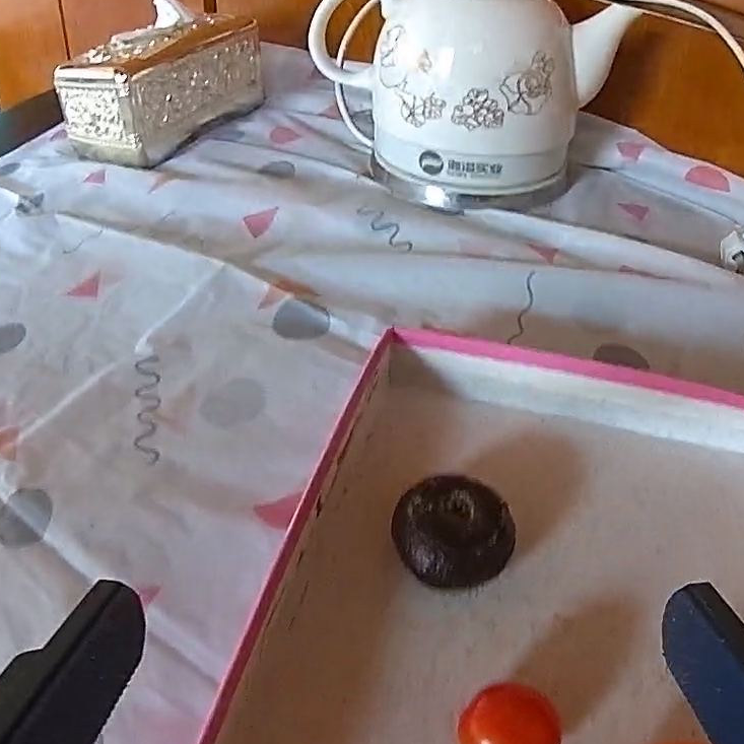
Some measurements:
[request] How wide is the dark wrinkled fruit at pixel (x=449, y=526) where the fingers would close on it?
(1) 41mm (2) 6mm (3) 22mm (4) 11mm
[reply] 1
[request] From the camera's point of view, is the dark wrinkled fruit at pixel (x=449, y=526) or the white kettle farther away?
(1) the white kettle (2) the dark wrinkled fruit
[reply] 1
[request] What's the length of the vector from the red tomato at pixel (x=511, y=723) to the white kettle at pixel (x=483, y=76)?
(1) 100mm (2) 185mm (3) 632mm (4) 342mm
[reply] 4
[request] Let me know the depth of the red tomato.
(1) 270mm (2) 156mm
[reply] 2
